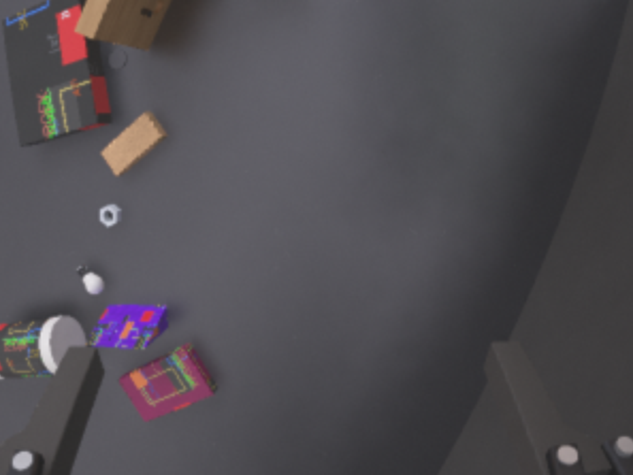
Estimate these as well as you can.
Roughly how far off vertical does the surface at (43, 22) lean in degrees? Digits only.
90
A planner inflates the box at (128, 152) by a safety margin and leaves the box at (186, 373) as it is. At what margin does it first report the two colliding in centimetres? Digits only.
18.8
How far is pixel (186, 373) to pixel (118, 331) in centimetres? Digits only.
8.4
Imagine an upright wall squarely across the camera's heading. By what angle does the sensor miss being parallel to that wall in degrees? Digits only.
75
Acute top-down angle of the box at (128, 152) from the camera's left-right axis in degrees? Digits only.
35
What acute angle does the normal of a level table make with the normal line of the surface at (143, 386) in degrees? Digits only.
0
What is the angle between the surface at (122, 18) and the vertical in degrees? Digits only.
0
